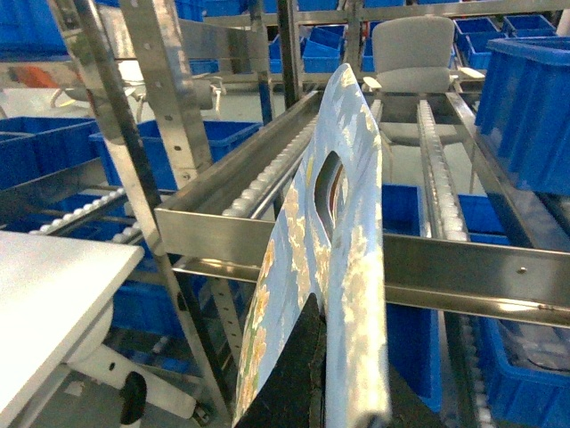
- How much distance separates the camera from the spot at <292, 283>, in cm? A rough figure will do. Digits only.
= 13
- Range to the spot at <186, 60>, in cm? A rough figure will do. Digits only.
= 52
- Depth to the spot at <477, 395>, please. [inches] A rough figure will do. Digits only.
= 31
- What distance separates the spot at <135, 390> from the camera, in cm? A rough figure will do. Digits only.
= 80
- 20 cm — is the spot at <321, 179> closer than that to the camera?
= yes
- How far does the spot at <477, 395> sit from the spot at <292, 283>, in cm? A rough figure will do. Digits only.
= 87
